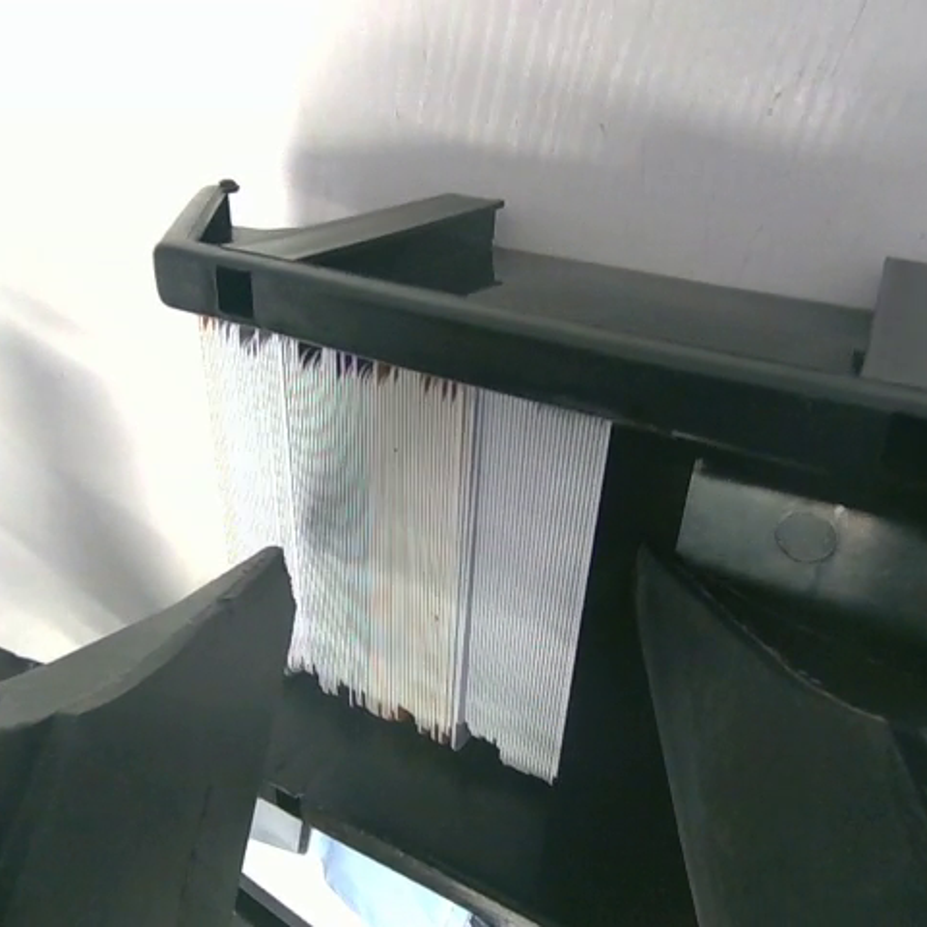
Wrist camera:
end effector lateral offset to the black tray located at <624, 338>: Right by 1.9 cm.
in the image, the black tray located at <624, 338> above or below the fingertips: Above.
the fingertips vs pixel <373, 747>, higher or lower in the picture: Higher.
